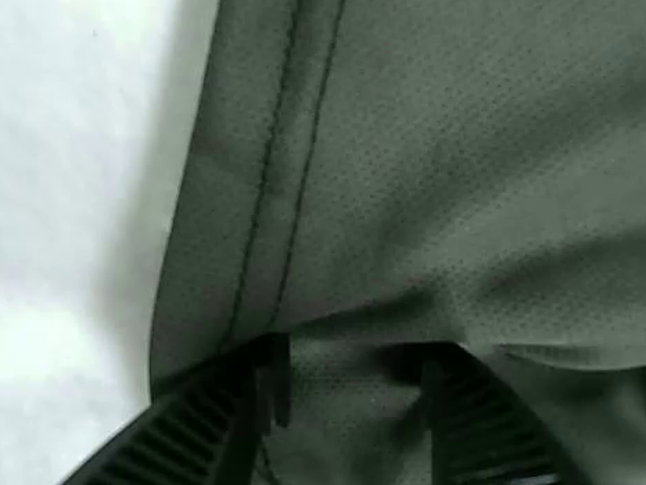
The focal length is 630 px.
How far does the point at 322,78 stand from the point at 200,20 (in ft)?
0.094

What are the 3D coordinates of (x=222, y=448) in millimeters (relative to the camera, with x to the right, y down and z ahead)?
(-16, 32, 98)

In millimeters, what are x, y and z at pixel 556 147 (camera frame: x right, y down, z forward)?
(41, -16, 112)

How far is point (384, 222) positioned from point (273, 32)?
3.8 centimetres

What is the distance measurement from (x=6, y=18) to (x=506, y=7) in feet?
0.297

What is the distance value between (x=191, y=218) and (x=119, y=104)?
0.029 metres

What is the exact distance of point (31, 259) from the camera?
0.137m

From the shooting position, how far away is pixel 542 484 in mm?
89

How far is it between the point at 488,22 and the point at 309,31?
0.030m

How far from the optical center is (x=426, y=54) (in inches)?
4.27

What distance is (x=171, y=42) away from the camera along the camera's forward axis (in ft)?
0.394

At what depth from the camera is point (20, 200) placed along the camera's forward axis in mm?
131

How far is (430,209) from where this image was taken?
113mm

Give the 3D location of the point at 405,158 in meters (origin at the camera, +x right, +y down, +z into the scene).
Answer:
(0.014, -0.015, 0.112)

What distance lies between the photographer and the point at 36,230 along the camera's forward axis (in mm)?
134

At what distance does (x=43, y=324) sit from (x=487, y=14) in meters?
0.114

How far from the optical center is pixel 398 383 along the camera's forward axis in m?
0.131

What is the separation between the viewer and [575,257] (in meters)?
0.121
